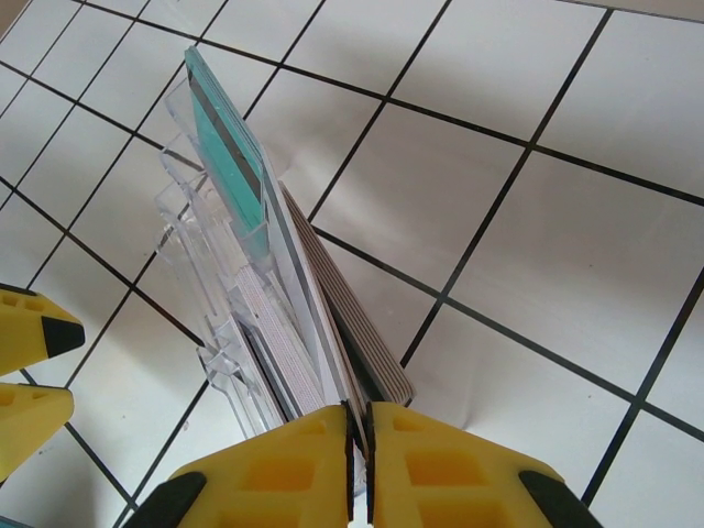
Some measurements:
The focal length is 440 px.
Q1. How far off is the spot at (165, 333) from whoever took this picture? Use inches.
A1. 11.5in or so.

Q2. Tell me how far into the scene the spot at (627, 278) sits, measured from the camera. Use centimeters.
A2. Approximately 20.8cm.

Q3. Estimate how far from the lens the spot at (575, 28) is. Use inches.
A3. I'd estimate 10.1in.

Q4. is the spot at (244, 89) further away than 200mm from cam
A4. Yes.

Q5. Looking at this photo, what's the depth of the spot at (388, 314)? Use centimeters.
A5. About 24.3cm.

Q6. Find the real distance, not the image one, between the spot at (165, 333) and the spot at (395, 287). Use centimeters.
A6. I get 16.1cm.

